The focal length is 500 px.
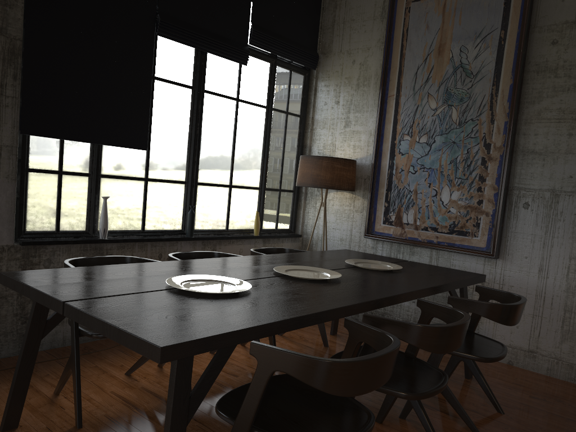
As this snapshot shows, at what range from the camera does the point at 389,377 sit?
2.29 metres

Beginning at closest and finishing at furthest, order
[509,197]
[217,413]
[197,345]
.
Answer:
[197,345]
[217,413]
[509,197]

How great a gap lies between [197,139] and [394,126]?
2371 mm

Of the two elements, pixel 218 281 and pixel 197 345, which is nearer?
pixel 197 345

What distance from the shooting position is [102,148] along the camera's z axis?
15.6 ft

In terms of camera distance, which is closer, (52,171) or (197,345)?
(197,345)

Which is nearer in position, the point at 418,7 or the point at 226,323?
the point at 226,323

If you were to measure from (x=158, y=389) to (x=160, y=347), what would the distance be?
7.07ft

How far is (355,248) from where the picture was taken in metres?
6.53

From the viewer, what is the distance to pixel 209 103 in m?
5.66

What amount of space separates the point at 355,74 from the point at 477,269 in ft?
9.59

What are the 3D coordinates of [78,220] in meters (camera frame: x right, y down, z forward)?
(-1.96, -0.11, 4.67)

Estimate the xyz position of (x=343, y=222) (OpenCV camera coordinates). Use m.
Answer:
(0.75, -0.13, 6.64)

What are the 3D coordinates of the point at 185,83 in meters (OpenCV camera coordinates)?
(-1.10, -1.60, 5.38)

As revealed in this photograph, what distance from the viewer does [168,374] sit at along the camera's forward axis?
4.20 metres

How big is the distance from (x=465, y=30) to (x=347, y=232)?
9.01ft

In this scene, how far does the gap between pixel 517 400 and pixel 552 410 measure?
0.27 m

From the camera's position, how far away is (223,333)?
219 cm

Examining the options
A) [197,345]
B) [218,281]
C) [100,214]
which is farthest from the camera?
[100,214]

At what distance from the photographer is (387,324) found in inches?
109

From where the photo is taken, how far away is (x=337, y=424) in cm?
235

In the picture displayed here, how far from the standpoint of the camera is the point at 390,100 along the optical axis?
611 cm

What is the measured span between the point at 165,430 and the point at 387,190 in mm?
4587
